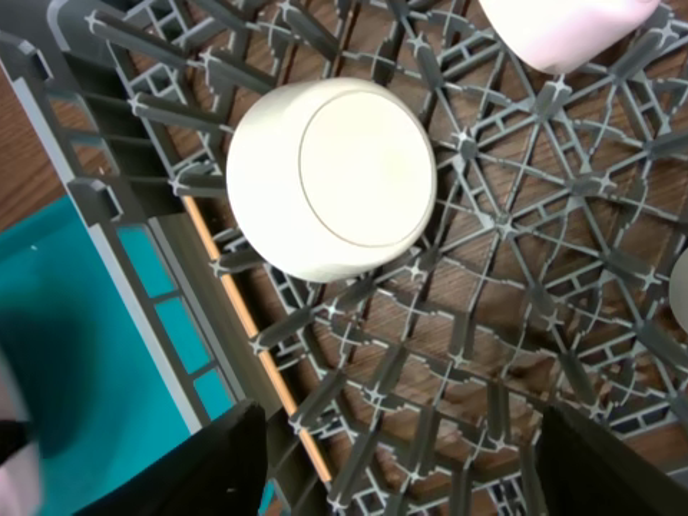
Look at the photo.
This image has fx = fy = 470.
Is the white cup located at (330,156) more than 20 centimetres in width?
No.

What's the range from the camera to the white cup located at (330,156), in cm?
About 22.7 centimetres from the camera.

